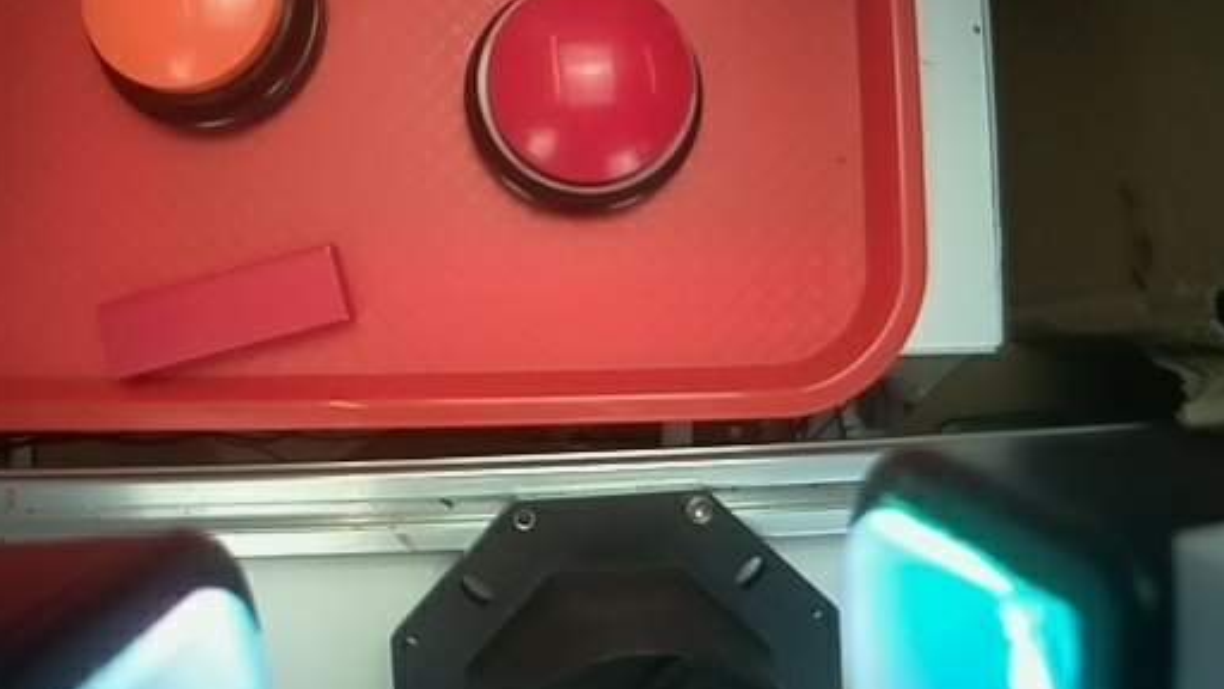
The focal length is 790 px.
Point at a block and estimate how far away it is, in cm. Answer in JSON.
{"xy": [221, 312], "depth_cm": 28.0}
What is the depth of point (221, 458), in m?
0.287
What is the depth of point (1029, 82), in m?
0.285
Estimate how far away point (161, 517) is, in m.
0.276
